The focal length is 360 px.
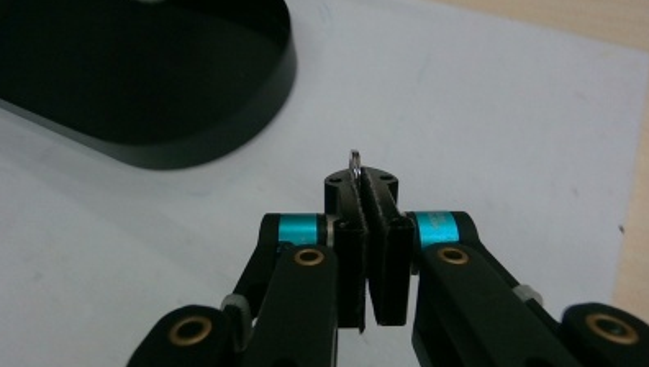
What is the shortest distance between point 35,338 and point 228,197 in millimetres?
120

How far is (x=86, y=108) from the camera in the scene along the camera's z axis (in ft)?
0.802

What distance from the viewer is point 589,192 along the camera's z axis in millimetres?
189

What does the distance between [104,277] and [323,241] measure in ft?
0.541

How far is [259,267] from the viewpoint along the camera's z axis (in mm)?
78

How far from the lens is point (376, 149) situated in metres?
0.212

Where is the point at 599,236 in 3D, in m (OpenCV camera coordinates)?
(0.138, 0.027, 0.179)

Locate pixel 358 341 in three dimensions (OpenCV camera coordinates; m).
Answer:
(0.016, 0.074, 0.166)

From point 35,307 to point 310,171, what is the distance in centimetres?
16.5

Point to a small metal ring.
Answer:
(353, 161)

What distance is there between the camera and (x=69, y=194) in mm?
216

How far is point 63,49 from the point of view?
0.895 feet

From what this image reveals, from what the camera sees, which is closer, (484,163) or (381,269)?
(381,269)

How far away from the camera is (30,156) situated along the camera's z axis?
23.1cm

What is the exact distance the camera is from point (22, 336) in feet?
0.591

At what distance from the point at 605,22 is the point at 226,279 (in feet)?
1.045

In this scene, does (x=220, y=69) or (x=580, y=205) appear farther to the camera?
(x=220, y=69)

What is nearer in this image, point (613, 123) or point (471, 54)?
point (613, 123)
